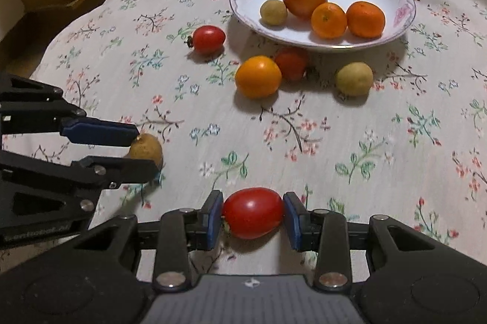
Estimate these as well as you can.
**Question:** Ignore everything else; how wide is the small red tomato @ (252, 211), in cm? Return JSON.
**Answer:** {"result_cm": 2.9}

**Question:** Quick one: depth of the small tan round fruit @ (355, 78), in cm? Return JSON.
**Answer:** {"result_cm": 18.5}

